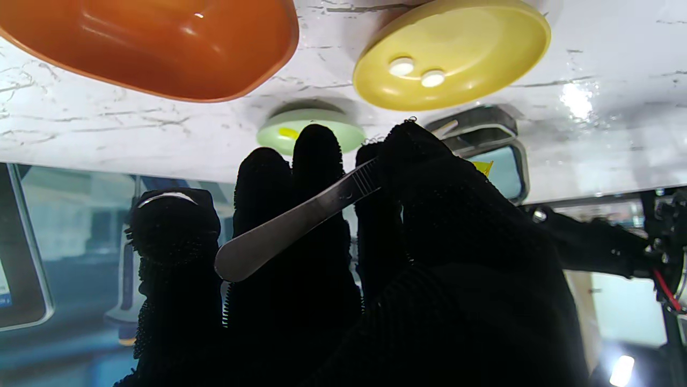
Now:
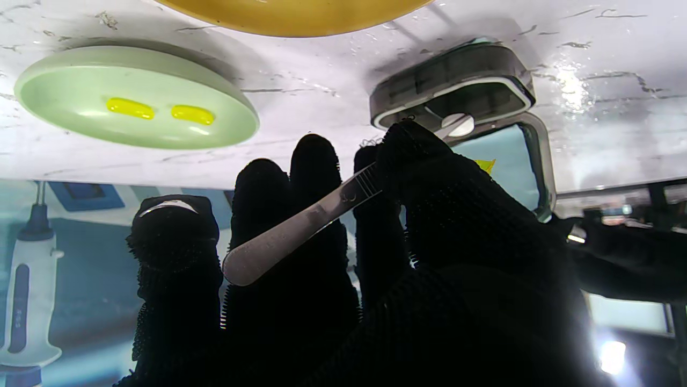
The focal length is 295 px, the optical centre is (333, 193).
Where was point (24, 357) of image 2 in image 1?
[131, 314]
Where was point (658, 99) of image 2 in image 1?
[600, 130]
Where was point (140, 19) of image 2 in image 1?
[330, 98]
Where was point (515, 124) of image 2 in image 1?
[507, 146]
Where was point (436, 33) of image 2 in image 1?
[465, 103]
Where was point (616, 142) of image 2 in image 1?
[586, 156]
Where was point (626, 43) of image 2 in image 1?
[565, 105]
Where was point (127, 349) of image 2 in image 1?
hidden
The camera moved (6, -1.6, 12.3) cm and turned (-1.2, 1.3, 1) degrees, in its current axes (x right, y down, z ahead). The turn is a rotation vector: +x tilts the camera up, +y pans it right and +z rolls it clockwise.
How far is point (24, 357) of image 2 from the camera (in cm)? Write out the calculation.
In image 1: (131, 314)
Lens distortion: too large to triangulate
Depth by eye: about 40.1 cm
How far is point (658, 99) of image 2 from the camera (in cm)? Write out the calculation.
In image 1: (600, 130)
Lens distortion: too large to triangulate
Depth by eye: about 19.0 cm
